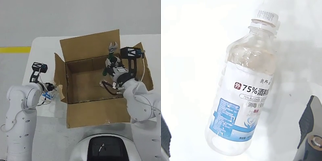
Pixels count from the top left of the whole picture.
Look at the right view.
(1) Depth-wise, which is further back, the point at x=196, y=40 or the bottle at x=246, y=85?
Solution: point at x=196, y=40
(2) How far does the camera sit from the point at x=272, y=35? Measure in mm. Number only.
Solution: 180
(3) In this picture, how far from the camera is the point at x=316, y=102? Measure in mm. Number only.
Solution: 119
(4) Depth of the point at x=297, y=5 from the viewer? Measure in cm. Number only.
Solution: 20.9
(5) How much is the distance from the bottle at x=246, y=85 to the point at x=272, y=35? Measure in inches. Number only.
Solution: 2.5
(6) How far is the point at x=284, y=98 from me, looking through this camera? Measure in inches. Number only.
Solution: 9.3
